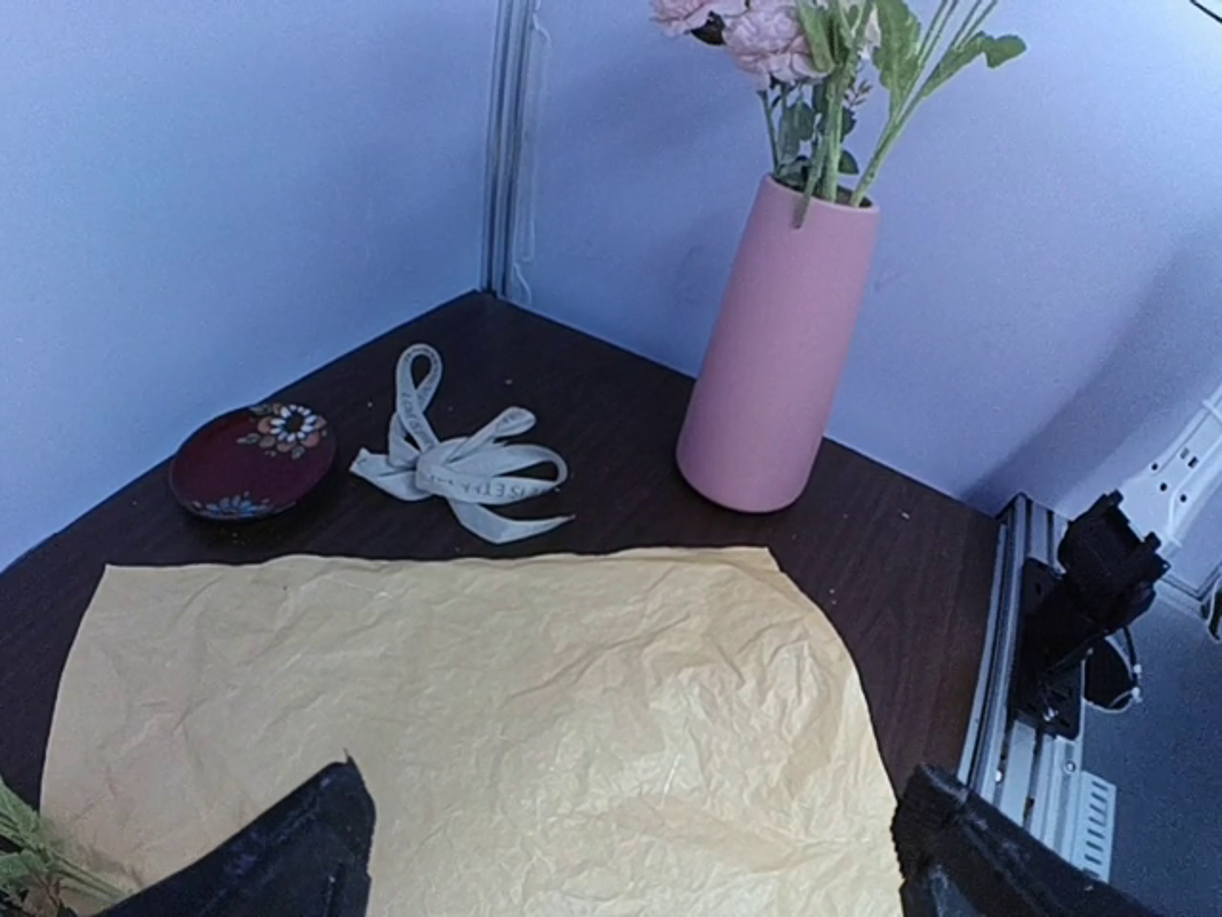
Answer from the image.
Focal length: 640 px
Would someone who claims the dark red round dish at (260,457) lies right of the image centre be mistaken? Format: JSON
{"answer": "yes"}
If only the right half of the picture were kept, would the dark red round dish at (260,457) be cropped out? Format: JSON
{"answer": "yes"}
